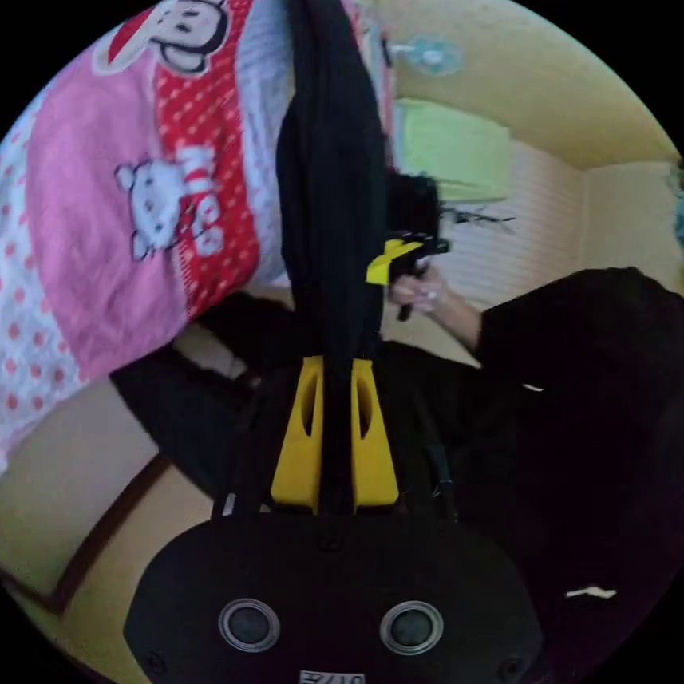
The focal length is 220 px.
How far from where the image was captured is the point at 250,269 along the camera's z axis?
0.264 m

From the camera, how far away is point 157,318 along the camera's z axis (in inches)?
6.77

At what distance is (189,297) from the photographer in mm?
196

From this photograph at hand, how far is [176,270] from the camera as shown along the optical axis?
16.9 centimetres

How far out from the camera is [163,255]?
0.150 meters

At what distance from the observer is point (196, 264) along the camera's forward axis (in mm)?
189

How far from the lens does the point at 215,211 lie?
0.189m
